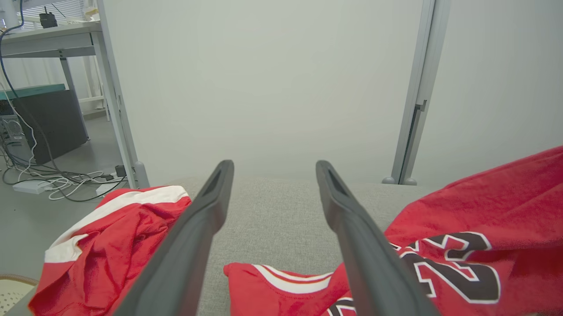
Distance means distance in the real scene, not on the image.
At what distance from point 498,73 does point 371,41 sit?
1.207 feet

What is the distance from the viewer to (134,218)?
0.25m

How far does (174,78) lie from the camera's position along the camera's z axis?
0.72m

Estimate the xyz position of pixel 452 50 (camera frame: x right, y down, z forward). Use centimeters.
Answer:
(47.0, -28.0, 57.5)

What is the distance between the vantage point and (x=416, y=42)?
1.916ft

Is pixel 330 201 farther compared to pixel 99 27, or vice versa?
pixel 99 27

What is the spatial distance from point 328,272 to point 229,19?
27.24 inches

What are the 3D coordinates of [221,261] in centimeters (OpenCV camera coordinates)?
(-7.4, 13.5, 26.4)

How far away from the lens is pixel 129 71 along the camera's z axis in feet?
2.42

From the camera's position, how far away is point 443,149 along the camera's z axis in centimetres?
67.4

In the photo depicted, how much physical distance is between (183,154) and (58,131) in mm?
1434

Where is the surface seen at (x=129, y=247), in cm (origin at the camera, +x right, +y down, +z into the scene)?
(-17.4, 11.0, 24.2)

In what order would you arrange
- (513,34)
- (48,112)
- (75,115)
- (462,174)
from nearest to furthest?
(513,34) → (462,174) → (48,112) → (75,115)

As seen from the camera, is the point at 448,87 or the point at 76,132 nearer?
the point at 448,87

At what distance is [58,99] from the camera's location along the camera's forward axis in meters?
1.50

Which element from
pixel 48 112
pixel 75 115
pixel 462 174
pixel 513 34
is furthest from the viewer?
pixel 75 115

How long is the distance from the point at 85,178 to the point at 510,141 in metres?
1.93

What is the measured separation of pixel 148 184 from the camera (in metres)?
0.91

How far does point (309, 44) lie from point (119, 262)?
0.64m

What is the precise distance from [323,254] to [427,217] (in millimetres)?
140

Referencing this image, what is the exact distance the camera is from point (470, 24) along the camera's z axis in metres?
0.55

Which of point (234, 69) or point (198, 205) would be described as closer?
point (198, 205)

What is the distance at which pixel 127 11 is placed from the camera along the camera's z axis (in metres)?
0.67
